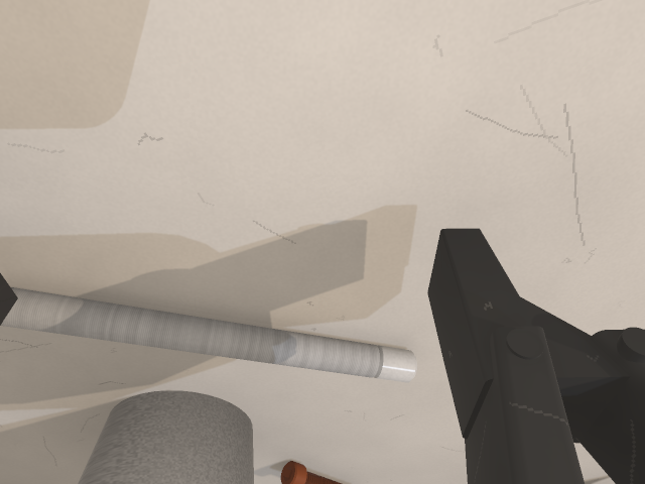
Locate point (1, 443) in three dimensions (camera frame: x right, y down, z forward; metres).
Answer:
(-0.109, 0.068, 0.155)

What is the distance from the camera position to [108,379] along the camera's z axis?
0.13 m

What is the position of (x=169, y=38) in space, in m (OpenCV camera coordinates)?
(-0.023, -0.031, 0.070)

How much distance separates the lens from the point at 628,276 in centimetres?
11.0

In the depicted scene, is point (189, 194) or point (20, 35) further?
point (189, 194)

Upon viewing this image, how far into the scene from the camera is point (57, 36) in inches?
2.71

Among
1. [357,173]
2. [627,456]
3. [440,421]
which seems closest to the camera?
[627,456]

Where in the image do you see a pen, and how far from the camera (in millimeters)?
[206,336], 108 millimeters

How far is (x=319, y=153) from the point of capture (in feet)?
0.28

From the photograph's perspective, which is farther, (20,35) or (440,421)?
(440,421)

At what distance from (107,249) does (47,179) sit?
0.062ft

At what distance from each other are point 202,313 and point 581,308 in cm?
9.7

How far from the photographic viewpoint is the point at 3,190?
0.285 ft

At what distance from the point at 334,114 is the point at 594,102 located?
45mm

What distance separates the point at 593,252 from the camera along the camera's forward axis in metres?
0.10

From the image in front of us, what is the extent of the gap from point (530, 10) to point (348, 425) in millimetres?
132

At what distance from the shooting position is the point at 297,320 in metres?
0.12

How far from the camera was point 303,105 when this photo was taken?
78mm
